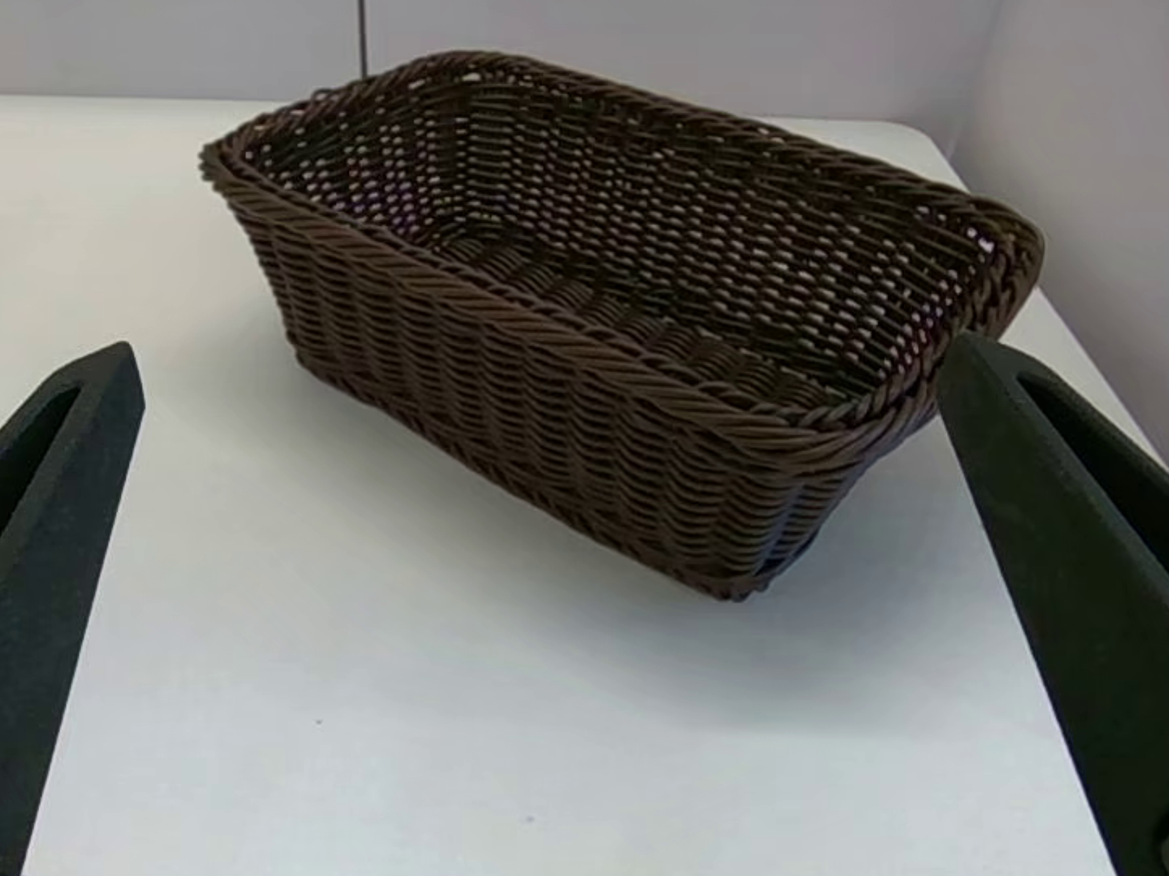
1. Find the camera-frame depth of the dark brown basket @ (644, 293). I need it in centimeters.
48.6 centimeters
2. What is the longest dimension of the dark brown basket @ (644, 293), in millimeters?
271 millimeters
